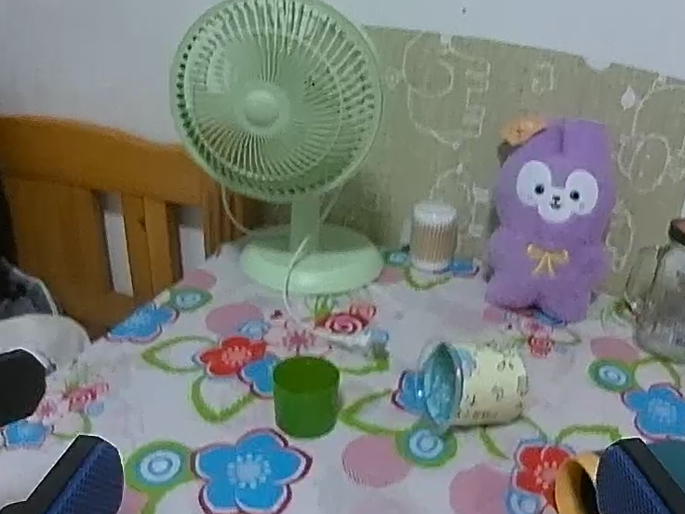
The width of the green cup at (308, 383) is 4.9 cm.
Of the two, the green cup at (308, 383) and the purple plush at (557, 185), the one nearest the camera is the green cup.
